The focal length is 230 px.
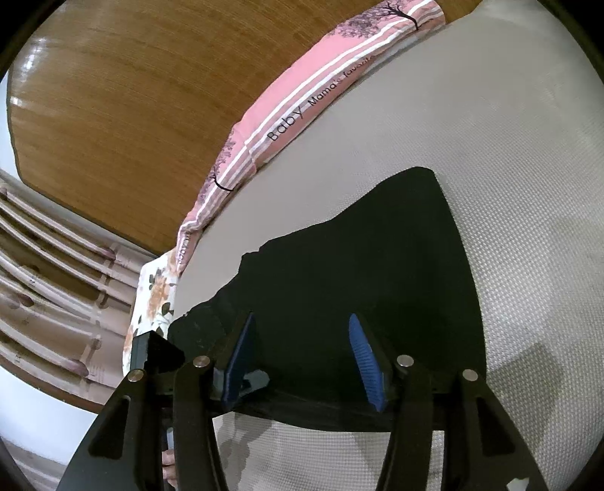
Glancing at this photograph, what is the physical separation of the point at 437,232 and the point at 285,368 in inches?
7.29

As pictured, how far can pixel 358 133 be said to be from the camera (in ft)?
0.953

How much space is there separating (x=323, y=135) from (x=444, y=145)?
0.752 feet

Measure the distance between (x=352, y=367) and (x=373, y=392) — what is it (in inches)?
4.38

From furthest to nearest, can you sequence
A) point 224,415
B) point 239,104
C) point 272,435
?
point 239,104 > point 224,415 > point 272,435

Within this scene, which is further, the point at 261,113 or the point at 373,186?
the point at 261,113

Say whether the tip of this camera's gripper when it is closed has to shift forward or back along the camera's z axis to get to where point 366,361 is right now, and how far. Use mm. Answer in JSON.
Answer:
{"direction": "back", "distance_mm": 48}

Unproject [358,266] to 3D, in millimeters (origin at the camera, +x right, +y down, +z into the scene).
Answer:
(52, 9, 202)

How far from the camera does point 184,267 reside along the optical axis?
75.7cm

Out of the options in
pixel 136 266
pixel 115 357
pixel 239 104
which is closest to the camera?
pixel 239 104

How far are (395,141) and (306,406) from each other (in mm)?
295

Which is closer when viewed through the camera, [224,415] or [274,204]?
[224,415]

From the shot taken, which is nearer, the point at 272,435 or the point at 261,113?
the point at 272,435

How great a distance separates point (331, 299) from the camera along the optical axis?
212 millimetres

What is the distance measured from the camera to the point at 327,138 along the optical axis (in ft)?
1.147

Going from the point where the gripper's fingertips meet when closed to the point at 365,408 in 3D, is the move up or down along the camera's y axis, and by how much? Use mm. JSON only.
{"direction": "down", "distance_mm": 80}

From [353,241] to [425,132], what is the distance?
151 millimetres

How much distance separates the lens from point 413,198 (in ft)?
0.582

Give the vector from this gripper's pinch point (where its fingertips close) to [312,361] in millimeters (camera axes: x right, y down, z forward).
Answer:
(10, 58, 69)

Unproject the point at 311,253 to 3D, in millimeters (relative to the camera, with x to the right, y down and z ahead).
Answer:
(12, -4, 249)

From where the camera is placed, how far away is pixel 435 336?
0.437 feet

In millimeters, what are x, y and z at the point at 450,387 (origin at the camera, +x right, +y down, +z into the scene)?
(53, 46, 60)

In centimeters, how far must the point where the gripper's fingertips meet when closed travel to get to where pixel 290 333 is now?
11.0

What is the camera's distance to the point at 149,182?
0.736 m

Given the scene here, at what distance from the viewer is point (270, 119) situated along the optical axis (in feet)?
1.351

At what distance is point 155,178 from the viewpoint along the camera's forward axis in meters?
0.727

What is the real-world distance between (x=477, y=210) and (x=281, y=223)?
0.269 meters
